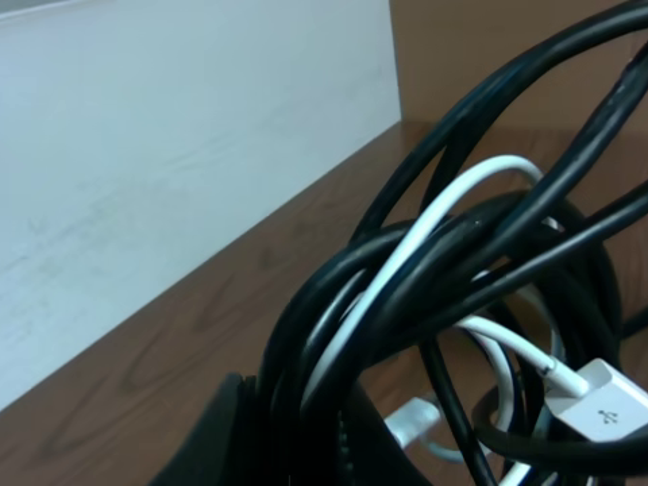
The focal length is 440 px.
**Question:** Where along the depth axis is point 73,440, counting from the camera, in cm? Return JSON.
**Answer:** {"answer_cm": 40.6}

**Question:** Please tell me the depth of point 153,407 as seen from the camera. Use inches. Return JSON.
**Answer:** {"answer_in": 16.9}

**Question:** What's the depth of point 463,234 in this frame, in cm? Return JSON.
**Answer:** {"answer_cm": 8.2}

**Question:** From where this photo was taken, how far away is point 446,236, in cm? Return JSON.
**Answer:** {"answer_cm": 8.1}

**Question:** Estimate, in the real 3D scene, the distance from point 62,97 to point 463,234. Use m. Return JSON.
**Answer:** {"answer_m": 0.493}

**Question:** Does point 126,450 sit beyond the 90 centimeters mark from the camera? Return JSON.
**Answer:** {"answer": false}

